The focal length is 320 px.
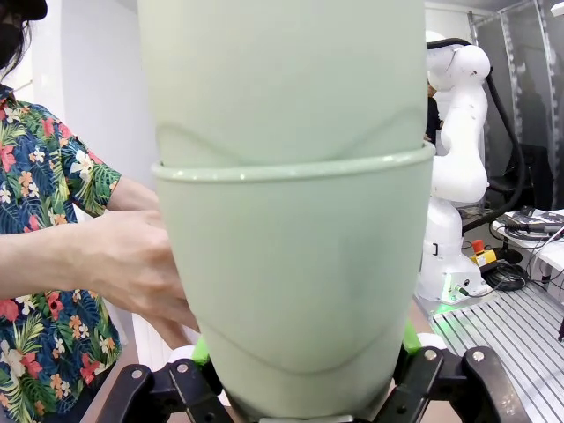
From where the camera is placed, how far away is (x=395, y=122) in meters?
0.062

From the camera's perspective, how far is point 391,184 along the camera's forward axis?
0.065 meters

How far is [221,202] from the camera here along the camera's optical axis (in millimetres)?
64

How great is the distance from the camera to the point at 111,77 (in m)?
2.065

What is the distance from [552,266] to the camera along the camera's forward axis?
68.8 centimetres

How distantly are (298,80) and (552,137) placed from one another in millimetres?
3437

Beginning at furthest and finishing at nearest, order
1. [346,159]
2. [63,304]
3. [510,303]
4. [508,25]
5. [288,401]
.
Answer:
[508,25], [510,303], [63,304], [288,401], [346,159]

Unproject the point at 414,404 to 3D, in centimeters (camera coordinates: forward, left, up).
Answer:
(7.5, -3.8, -5.3)

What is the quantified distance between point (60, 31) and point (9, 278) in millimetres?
2024

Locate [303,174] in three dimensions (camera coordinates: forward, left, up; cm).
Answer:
(6.0, -0.4, 0.8)

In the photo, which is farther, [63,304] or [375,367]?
[63,304]

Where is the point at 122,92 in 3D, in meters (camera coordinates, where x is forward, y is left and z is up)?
(2.241, 1.315, 1.027)

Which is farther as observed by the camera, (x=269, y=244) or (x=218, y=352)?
(x=218, y=352)

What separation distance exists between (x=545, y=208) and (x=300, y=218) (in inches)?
117.84

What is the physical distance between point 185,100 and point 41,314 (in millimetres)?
584

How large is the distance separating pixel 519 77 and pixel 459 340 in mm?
3284

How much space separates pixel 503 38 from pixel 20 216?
13.437ft

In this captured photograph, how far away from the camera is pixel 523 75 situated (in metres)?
2.416

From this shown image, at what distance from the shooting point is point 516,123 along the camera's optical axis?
2.689 metres

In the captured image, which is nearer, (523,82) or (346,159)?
(346,159)

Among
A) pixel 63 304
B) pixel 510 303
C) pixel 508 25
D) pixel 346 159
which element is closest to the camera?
pixel 346 159

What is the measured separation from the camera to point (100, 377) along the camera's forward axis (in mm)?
526

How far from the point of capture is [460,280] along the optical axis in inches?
31.15
